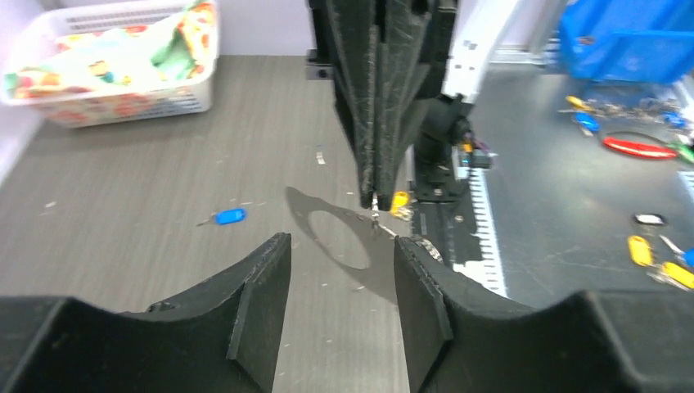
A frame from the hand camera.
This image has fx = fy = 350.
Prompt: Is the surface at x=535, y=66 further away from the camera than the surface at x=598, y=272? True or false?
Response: true

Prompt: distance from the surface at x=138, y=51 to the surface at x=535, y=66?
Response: 778 mm

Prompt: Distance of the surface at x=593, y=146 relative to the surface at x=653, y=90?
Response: 221 mm

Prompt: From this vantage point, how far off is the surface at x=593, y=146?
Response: 631 mm

